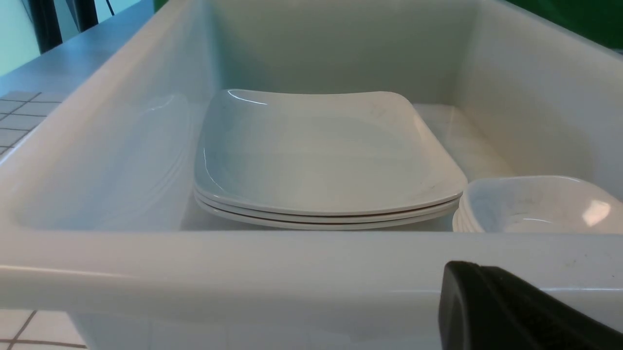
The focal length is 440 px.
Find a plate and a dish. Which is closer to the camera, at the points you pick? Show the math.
Plate: pixel (316, 150), depth ≈ 45.4 cm
Dish: pixel (536, 204), depth ≈ 34.6 cm
Compare the depths: 34.6 < 45.4
Closer: dish
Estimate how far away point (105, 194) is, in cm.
23.5
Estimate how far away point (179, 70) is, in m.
0.386
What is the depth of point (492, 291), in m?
0.084
